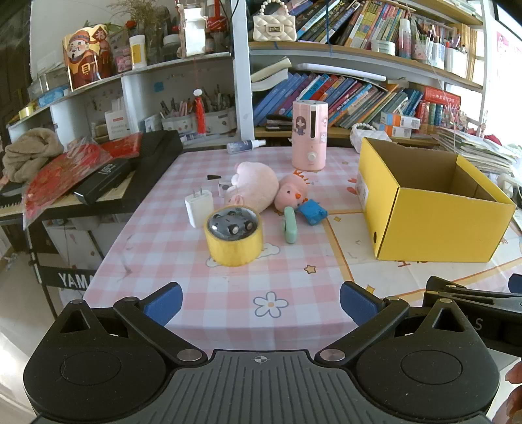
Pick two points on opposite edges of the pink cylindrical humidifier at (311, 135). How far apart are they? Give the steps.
Actual size ≈ 8.3 cm
Opposite edges: (291, 135), (327, 136)
Size in pixels = √((327 - 291)² + (136 - 135)²) = 36 px
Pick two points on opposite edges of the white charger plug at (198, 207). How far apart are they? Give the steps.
Actual size ≈ 4.5 cm
Opposite edges: (187, 211), (213, 204)
Size in pixels = √((213 - 187)² + (211 - 204)²) = 27 px
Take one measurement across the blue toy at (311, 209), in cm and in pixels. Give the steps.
Actual size ≈ 4.5 cm
Opposite edges: (304, 201), (321, 221)
Size in pixels = √((321 - 304)² + (221 - 201)²) = 26 px
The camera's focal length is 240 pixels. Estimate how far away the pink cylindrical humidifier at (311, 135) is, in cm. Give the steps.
Distance = focal length × actual size / size in pixels = 240 × 8.3 / 36 = 55.3 cm
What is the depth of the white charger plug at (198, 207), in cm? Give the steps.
Distance = focal length × actual size / size in pixels = 240 × 4.5 / 27 = 40.0 cm
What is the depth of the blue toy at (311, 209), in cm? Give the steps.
Distance = focal length × actual size / size in pixels = 240 × 4.5 / 26 = 41.5 cm
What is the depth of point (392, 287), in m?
0.283
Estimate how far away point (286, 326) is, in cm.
25.2
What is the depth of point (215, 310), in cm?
27.1
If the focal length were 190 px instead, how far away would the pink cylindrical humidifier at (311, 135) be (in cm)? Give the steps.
Distance = focal length × actual size / size in pixels = 190 × 8.3 / 36 = 43.8 cm
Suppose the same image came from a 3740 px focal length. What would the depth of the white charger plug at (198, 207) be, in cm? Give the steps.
Distance = focal length × actual size / size in pixels = 3740 × 4.5 / 27 = 623.3 cm
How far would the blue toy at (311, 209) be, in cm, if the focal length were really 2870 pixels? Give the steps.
Distance = focal length × actual size / size in pixels = 2870 × 4.5 / 26 = 496.7 cm
